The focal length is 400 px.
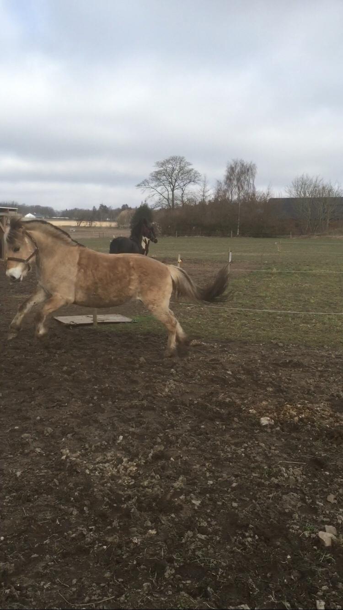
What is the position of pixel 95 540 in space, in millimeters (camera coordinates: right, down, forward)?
(-406, 1263, 2172)

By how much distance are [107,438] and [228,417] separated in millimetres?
1125

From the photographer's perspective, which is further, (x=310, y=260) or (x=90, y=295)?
(x=310, y=260)

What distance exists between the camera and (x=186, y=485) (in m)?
2.69

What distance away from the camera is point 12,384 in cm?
427

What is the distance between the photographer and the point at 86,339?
6.08m

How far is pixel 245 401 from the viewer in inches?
157

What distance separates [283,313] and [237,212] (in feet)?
163

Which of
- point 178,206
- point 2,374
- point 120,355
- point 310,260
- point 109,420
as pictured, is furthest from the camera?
point 178,206

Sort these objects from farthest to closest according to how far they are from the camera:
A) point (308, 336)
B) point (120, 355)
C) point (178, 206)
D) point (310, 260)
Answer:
point (178, 206) > point (310, 260) > point (308, 336) > point (120, 355)

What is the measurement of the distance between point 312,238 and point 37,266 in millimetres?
48740

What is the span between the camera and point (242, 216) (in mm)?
55625

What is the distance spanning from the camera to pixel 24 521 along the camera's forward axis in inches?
90.7

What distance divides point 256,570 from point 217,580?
0.21 metres

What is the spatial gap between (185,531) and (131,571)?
1.33 ft

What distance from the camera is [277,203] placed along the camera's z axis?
59.5 meters

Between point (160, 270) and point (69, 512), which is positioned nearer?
point (69, 512)

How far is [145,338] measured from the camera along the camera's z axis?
252 inches

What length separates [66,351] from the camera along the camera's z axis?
17.5 ft

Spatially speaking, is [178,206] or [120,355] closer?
[120,355]

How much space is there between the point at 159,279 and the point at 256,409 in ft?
7.54

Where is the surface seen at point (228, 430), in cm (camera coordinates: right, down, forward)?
(49, 108, 346)

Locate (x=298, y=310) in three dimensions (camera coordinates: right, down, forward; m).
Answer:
(2.83, 0.12, 9.02)
